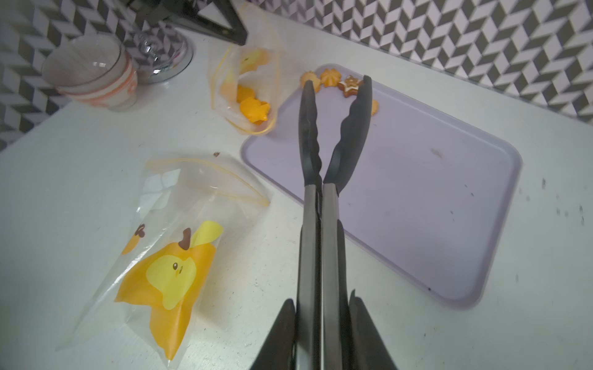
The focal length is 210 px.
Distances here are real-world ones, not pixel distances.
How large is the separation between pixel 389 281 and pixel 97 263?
0.384 metres

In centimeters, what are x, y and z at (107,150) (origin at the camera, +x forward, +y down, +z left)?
(35.8, -6.3, 33.6)

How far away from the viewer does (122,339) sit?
0.240 m

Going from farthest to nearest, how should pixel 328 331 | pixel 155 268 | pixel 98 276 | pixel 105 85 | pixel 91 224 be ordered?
pixel 105 85 → pixel 91 224 → pixel 98 276 → pixel 155 268 → pixel 328 331

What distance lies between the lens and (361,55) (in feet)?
1.520

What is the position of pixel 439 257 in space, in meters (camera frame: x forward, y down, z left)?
(0.271, 0.083, -0.179)

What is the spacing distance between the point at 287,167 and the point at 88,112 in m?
0.405

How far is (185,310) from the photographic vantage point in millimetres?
201

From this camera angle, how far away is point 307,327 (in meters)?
0.069

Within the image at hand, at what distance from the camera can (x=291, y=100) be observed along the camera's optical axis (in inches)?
15.81

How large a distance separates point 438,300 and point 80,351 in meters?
0.419

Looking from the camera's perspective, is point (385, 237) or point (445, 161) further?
point (445, 161)

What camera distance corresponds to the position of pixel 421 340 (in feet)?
0.765

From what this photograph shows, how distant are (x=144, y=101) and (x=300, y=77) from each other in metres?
0.311

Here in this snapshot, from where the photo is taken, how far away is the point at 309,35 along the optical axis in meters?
0.500

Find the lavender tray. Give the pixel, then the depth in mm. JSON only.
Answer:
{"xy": [432, 208], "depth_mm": 300}

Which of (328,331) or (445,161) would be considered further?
(445,161)

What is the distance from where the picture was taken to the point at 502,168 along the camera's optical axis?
329 mm
